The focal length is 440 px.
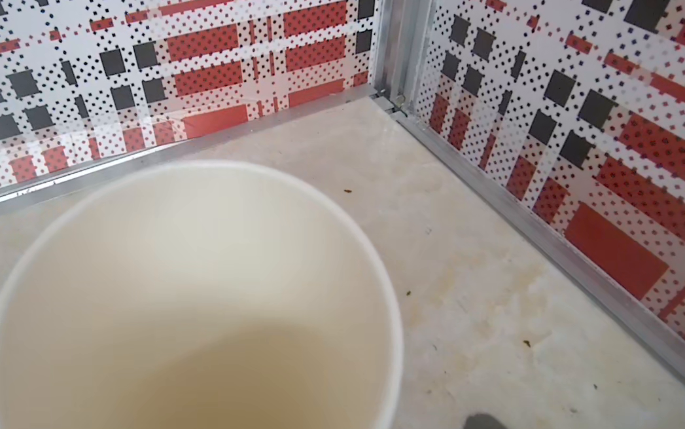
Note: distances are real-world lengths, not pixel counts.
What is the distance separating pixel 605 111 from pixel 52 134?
1.521ft

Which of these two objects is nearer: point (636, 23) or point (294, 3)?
point (636, 23)

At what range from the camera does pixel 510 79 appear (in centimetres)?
42.1

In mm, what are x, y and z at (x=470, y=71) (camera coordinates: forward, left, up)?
(456, -115, 127)

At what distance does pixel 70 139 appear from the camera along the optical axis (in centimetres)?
38.9

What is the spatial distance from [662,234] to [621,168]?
47mm

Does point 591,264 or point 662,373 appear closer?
point 662,373

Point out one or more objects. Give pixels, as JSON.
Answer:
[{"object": "milk tea cup", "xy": [188, 352]}]

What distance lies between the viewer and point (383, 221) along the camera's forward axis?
0.360 metres

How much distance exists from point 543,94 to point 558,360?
20.2 centimetres

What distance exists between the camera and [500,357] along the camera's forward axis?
292 mm

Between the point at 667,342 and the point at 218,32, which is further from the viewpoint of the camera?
the point at 218,32

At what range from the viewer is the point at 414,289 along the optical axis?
0.320m

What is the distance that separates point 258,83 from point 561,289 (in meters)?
0.315

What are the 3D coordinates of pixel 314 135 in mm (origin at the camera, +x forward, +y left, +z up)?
(431, 31, 71)

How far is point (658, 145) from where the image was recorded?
13.40 inches

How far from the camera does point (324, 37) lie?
0.469 meters

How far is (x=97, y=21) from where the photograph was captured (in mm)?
344
